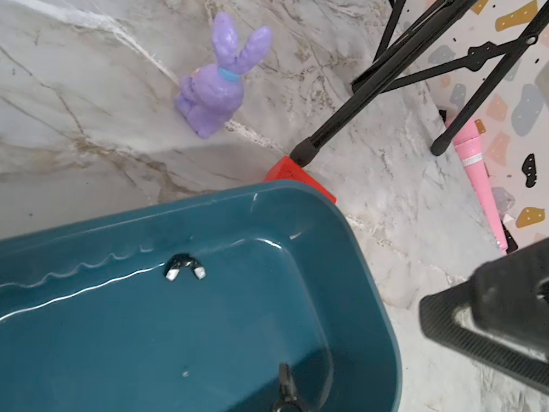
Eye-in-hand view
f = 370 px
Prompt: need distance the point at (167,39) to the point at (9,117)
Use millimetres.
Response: Approximately 131 mm.

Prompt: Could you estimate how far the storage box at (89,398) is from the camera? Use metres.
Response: Approximately 0.191 m.

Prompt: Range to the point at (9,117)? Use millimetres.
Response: Approximately 231 mm.

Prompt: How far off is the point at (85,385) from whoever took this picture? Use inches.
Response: Approximately 7.6 in.

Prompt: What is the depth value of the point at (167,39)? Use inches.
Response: Approximately 12.3 in.

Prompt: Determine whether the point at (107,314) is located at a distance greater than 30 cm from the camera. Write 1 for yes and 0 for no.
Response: 0

